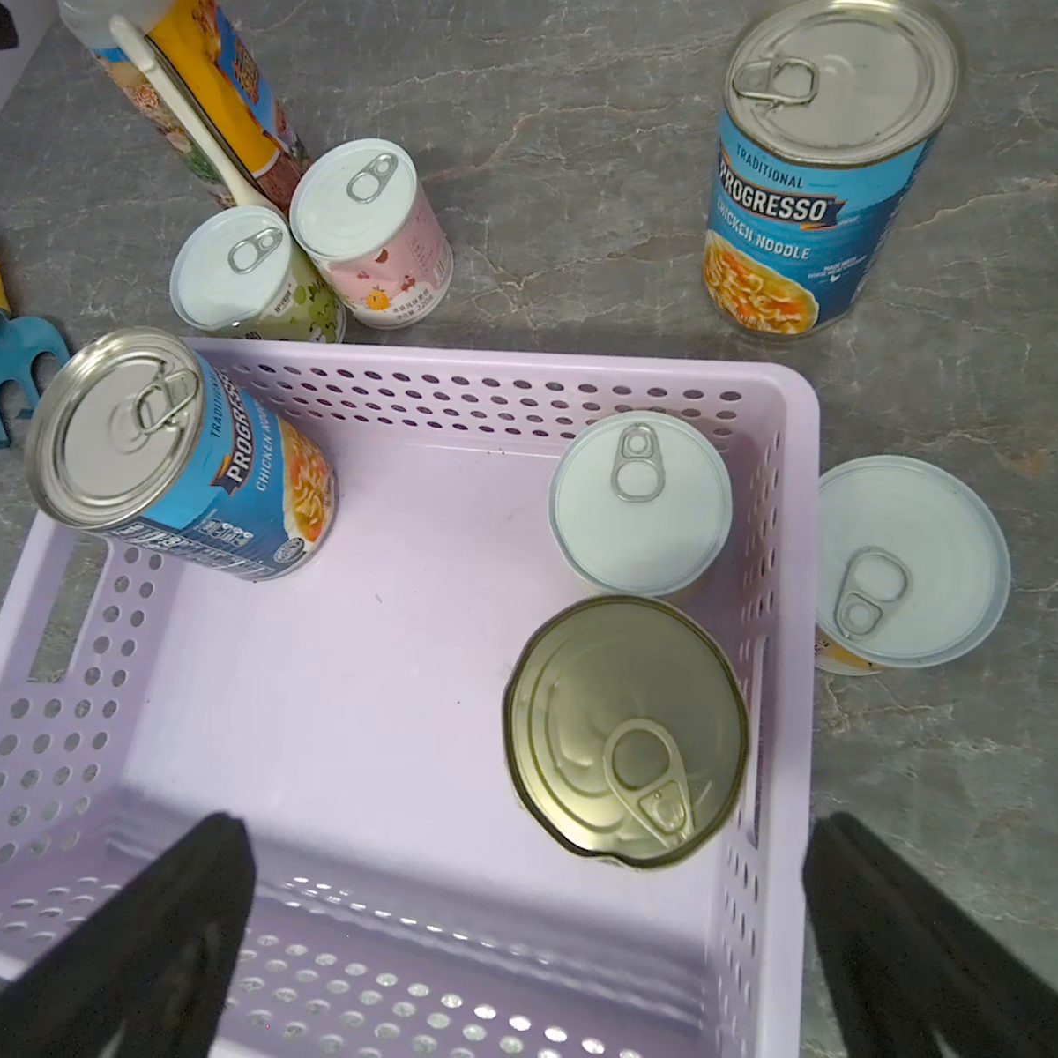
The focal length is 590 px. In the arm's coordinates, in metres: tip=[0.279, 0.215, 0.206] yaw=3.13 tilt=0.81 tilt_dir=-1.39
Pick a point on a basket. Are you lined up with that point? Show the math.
Basket: at (297, 703)
Going straight down, the gripper lands at: (582, 797)
Offset right in the image ≈ -0.160 m
Offset up in the image ≈ 0.030 m
Image right, in the arm's axes = (cos(yaw), sin(yaw)) = (cos(3.13), sin(3.13)) = (-1.000, 0.012)
Image up, in the arm's axes = (-sin(yaw), cos(yaw)) = (-0.012, -1.000)
Move = offset right × image right + offset up × image up = -0.160 × (-1.000, 0.012) + 0.030 × (-0.012, -1.000) = (0.160, -0.032) m
Goal = tip + move = (0.279, 0.215) + (0.160, -0.032) = (0.439, 0.183) m
Distance to move = √(0.160² + (-0.032)²) = 0.163 m
Lined up (within 0.02 m)? 0.163 ≥ 0.02, so no
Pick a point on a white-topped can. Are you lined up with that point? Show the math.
White-topped can: at (361, 218)
Going straight down, the gripper lands at: (582, 797)
Offset right in the image ≈ -0.115 m
Offset up in the image ≈ 0.261 m
Image right, in the arm's axes = (cos(yaw), sin(yaw)) = (cos(3.13), sin(3.13)) = (-1.000, 0.012)
Image up, in the arm's axes = (-sin(yaw), cos(yaw)) = (-0.012, -1.000)
Move = offset right × image right + offset up × image up = -0.115 × (-1.000, 0.012) + 0.261 × (-0.012, -1.000) = (0.112, -0.262) m
Goal = tip + move = (0.279, 0.215) + (0.112, -0.262) = (0.391, -0.047) m
Distance to move = √(0.112² + (-0.262)²) = 0.285 m
Lined up (within 0.02 m)? 0.285 ≥ 0.02, so no
